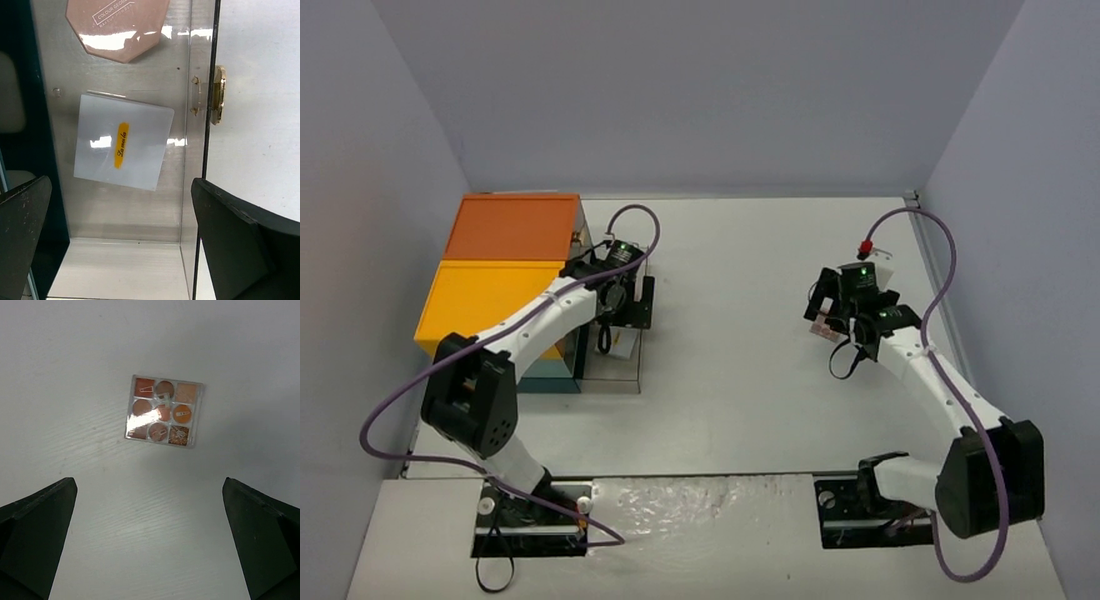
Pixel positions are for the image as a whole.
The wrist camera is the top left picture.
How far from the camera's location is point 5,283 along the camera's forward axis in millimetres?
92

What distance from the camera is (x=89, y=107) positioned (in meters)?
0.21

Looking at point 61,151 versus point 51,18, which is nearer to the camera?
point 51,18

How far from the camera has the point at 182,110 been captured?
0.21m

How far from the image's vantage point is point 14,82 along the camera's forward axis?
0.665 ft

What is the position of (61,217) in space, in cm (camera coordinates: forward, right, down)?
(25.3, -9.4, 7.2)

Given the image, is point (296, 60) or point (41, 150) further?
point (41, 150)

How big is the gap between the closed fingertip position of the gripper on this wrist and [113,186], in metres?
0.09

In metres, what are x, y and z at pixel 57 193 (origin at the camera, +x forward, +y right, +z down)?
(0.243, -0.095, 0.045)

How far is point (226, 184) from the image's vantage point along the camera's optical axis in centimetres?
23.4

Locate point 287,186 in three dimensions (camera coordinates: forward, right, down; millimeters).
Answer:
(234, 126, 34)

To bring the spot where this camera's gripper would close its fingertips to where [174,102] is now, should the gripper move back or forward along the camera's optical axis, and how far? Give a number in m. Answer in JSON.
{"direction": "forward", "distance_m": 0.059}

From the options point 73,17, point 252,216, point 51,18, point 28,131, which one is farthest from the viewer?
point 28,131

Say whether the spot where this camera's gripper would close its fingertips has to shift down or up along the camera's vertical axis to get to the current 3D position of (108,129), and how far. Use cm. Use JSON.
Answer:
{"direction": "up", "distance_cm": 3.7}

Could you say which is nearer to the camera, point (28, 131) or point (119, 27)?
point (119, 27)

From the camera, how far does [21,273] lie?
0.11 metres

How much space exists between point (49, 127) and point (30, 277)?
12.5 centimetres

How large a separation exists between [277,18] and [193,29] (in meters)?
0.06

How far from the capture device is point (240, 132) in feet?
0.71

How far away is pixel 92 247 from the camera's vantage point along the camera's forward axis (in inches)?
10.51

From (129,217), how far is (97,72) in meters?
0.14

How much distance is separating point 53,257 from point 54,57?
19.1 centimetres

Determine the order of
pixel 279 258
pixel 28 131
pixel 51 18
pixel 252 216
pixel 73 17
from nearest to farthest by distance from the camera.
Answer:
pixel 279 258, pixel 252 216, pixel 73 17, pixel 51 18, pixel 28 131

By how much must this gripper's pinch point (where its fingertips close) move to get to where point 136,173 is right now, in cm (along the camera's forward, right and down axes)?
(8.3, 0.4, 0.3)

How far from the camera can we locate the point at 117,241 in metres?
0.26

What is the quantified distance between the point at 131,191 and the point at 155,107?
0.09m

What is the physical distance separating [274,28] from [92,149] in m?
0.17
